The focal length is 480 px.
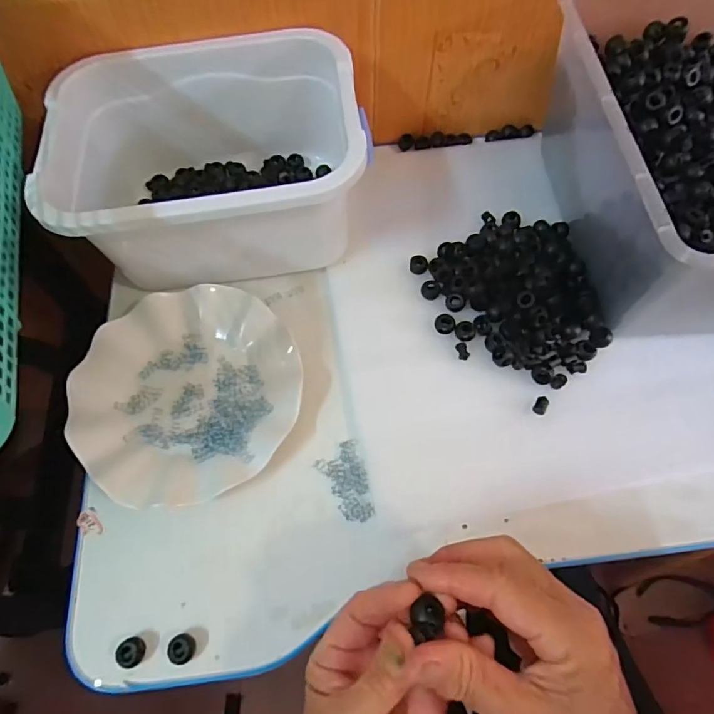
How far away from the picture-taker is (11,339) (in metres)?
0.30

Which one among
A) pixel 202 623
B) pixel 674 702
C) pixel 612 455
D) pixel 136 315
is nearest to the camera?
pixel 202 623

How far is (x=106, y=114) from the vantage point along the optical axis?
0.43 metres

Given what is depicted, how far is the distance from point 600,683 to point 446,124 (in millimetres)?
510

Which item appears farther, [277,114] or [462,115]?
[462,115]

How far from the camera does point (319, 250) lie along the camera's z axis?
44.2cm

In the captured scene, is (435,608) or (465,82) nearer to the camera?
(435,608)

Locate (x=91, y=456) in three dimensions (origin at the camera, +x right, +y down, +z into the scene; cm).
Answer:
(-20.3, 7.6, 37.0)

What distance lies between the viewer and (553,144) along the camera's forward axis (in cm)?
48.0

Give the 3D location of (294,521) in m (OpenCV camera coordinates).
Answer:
(-0.048, 0.125, 0.367)

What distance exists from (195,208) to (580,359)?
328mm

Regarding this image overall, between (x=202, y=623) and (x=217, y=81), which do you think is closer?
(x=202, y=623)

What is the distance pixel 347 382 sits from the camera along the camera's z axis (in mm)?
413

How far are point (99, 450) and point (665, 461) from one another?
44.1 centimetres

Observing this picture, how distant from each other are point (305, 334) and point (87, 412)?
0.19 meters

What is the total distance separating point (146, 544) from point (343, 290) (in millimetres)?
263

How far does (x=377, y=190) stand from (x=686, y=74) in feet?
0.94

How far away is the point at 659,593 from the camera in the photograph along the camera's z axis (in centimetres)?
90.3

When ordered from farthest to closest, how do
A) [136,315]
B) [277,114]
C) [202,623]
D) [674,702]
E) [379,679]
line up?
[674,702], [277,114], [136,315], [202,623], [379,679]

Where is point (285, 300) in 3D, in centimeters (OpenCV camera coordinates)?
(-6.7, -5.2, 45.0)

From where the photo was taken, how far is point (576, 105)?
0.41 m

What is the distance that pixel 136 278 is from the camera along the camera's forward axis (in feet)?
1.41

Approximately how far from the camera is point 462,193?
49.1cm
